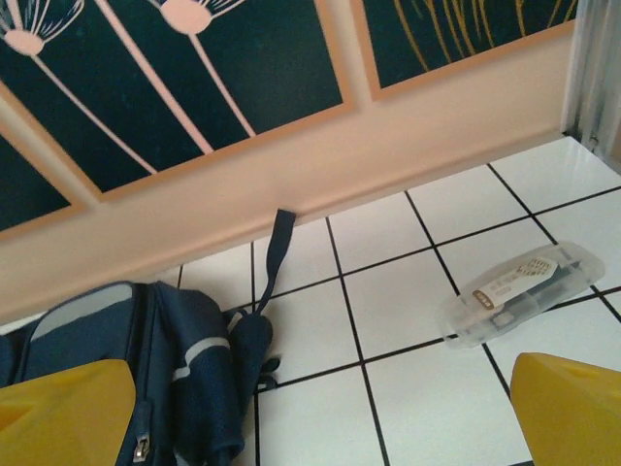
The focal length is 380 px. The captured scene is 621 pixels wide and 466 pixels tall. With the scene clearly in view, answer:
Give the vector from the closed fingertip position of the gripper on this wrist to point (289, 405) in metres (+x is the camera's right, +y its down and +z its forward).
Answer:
(-0.020, 0.109, 0.233)

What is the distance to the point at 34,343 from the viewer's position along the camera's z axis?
0.381 metres

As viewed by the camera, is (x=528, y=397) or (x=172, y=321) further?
(x=172, y=321)

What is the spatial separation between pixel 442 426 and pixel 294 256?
0.234 metres

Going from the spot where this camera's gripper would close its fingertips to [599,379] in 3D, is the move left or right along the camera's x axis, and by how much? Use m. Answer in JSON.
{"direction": "right", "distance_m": 0.054}

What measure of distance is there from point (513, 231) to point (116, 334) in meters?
0.392

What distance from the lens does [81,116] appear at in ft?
1.307

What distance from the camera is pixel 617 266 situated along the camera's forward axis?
317mm

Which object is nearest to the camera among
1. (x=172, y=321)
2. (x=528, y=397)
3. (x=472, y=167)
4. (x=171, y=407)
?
(x=528, y=397)

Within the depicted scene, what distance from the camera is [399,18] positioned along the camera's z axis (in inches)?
14.66

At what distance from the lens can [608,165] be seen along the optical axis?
0.399 m

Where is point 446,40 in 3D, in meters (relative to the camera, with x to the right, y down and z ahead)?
(0.141, -0.202, 0.391)

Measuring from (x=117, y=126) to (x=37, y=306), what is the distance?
12.58 inches

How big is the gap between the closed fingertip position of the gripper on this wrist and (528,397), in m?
0.047

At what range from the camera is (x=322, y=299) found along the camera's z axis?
1.283 feet

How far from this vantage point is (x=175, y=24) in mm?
352

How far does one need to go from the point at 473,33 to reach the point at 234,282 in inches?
14.64

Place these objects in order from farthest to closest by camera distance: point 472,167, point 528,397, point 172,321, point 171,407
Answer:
point 472,167, point 172,321, point 171,407, point 528,397

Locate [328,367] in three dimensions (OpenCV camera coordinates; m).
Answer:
(0.016, 0.115, 0.339)

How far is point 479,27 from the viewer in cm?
38.7

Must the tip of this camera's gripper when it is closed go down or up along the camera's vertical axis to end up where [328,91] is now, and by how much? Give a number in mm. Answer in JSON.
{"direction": "up", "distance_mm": 191}

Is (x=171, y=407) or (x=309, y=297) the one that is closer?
(x=171, y=407)

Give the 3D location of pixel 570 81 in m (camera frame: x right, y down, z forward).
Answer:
(0.298, -0.179, 0.435)

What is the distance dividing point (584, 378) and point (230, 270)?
1.375 feet

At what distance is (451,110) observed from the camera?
443 millimetres

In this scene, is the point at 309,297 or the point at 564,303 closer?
the point at 564,303

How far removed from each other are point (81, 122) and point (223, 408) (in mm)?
327
